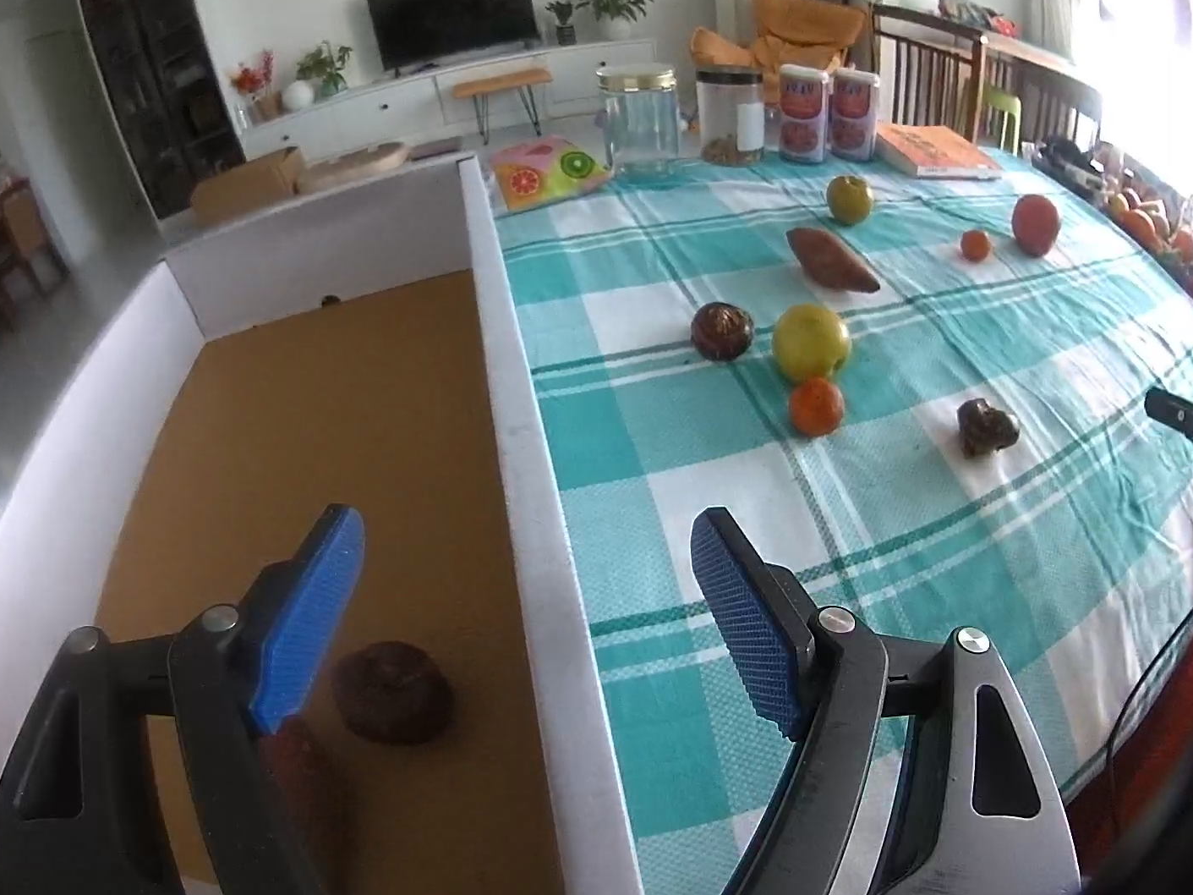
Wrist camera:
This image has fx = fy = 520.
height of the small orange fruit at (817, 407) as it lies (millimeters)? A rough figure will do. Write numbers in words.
twenty-six millimetres
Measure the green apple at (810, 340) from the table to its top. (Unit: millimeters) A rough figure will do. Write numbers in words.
forty-two millimetres
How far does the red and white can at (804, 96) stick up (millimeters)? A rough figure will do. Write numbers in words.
one hundred eighteen millimetres
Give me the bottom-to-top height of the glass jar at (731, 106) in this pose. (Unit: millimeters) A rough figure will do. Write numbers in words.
one hundred thirteen millimetres
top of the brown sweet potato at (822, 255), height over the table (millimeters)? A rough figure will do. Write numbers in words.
thirty-six millimetres
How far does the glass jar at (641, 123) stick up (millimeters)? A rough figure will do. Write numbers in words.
one hundred twenty-two millimetres
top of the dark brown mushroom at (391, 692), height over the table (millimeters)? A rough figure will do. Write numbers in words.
thirty-three millimetres
